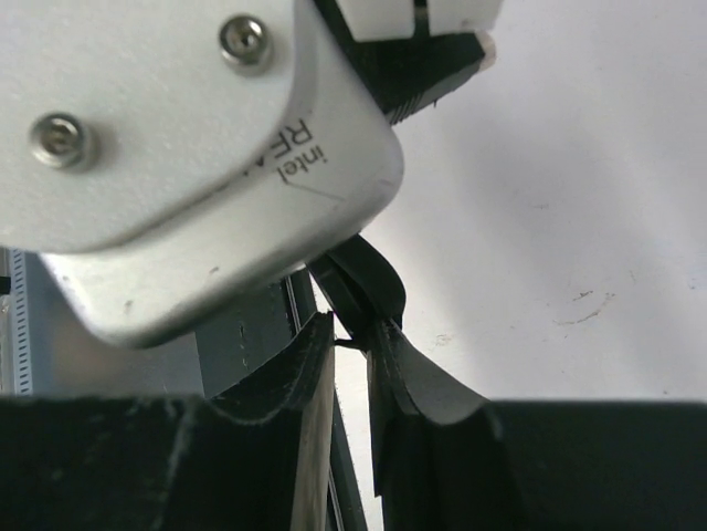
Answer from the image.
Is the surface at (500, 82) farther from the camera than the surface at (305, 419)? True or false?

True.

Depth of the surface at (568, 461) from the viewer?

About 3.1 centimeters.

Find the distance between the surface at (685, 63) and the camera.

About 32.0 centimeters.

